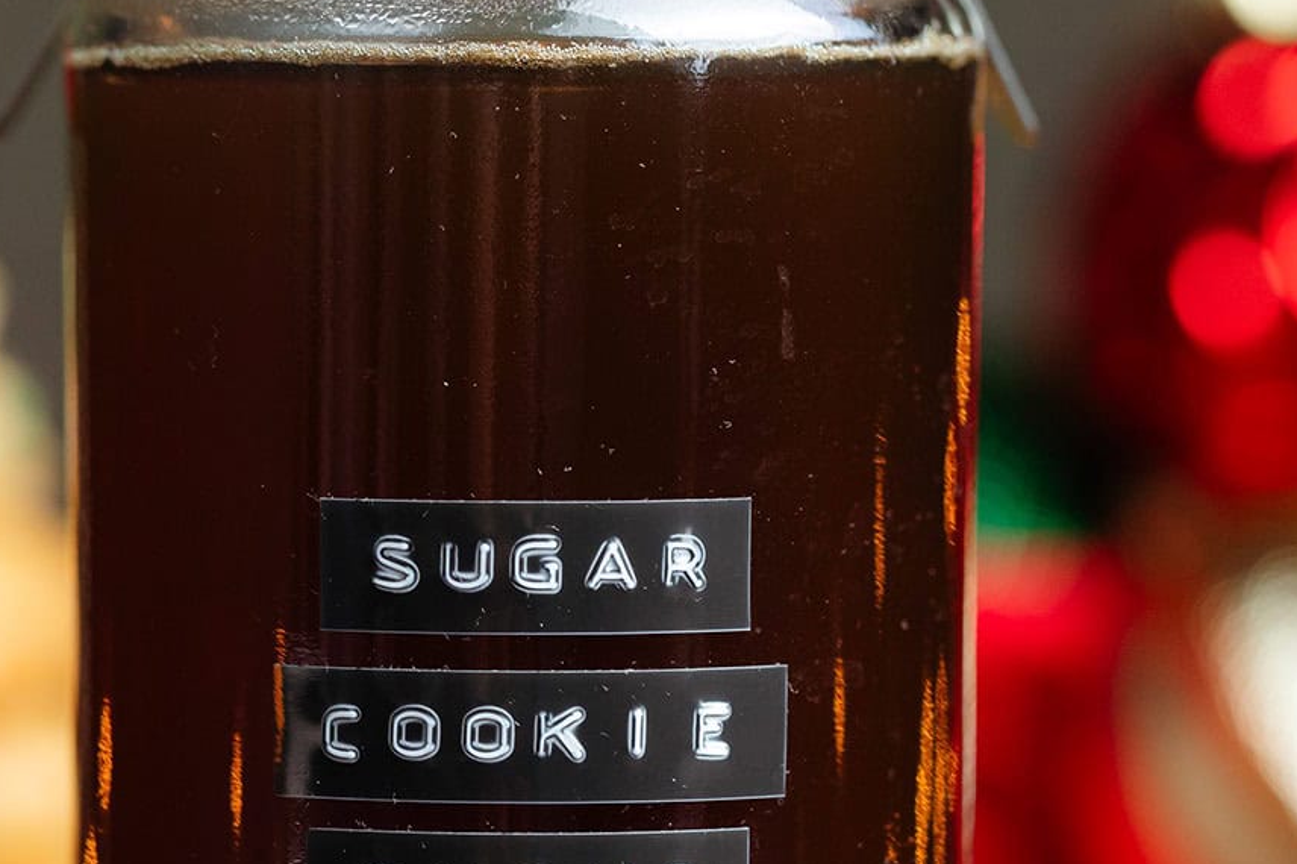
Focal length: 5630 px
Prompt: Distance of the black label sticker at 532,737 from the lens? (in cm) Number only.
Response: 37.6

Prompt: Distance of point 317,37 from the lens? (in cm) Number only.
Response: 38.0

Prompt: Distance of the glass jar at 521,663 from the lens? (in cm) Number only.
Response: 37.7

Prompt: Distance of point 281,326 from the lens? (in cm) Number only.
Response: 38.0

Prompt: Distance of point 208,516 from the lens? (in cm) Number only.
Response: 38.4

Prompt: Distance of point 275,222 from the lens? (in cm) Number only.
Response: 38.0

